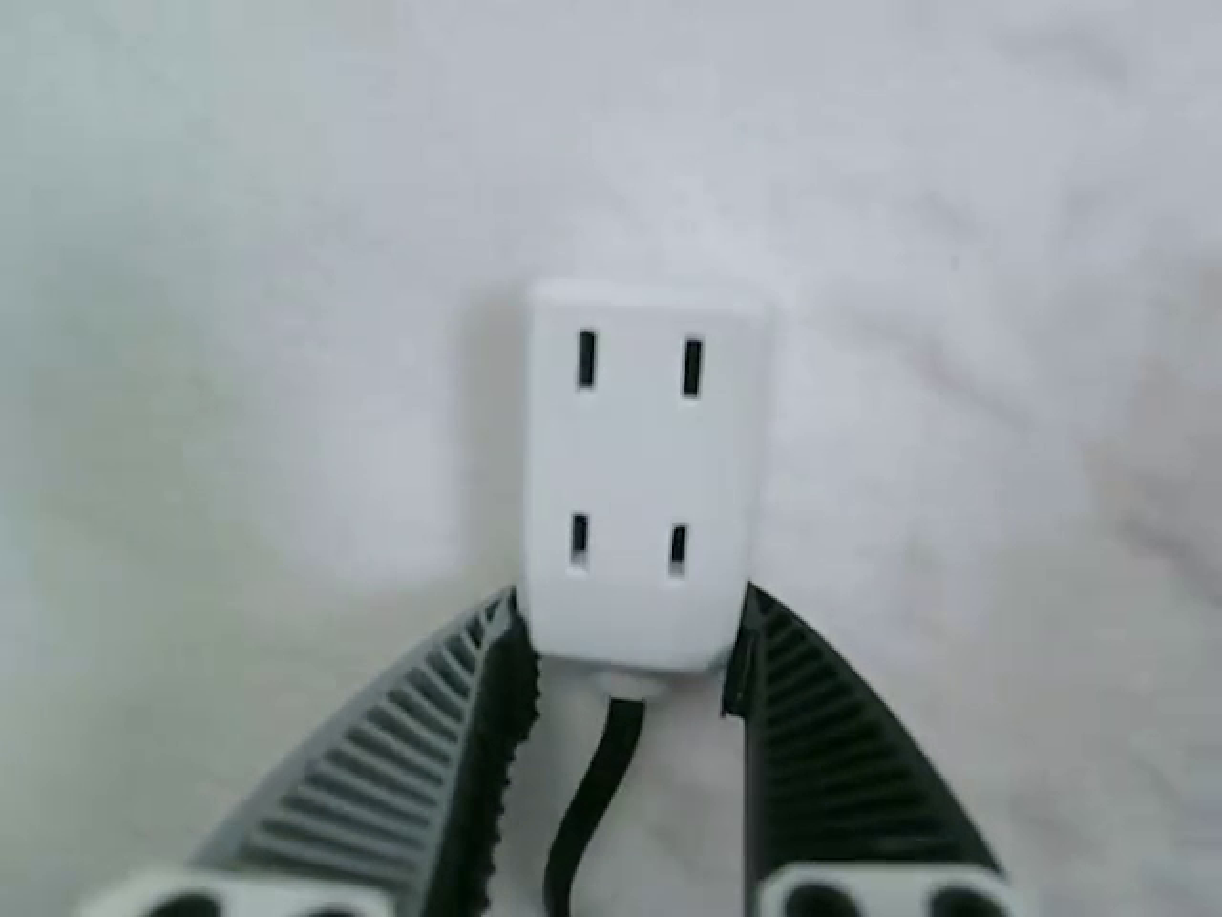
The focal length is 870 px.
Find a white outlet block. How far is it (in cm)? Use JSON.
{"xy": [646, 390], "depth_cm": 9.9}
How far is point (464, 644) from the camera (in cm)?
10.8
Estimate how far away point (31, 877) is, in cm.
16.6
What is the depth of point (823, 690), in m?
0.099
